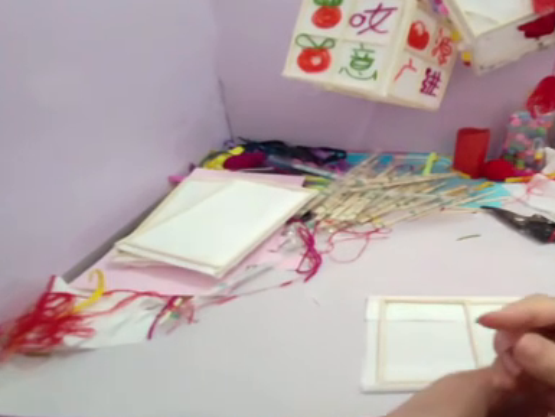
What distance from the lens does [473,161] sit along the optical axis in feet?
2.219

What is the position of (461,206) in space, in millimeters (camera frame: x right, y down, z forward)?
(260, -3, 604)

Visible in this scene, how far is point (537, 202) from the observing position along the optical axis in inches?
22.88

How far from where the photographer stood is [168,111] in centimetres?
65.6

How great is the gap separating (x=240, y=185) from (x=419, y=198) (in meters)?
0.245

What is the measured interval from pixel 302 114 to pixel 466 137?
0.308m

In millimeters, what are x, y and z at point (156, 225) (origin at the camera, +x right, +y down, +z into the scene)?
(-122, 24, 571)

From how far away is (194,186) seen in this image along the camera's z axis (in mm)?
659

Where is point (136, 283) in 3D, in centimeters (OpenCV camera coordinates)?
(-13.1, 10.1, 53.2)

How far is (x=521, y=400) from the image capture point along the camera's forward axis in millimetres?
251

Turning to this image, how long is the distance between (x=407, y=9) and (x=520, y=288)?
0.427m

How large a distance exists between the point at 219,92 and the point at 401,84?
0.393 m

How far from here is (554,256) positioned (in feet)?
1.506

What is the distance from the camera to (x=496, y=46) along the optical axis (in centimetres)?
56.3

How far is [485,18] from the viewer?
1.384ft

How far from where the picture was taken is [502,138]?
696mm
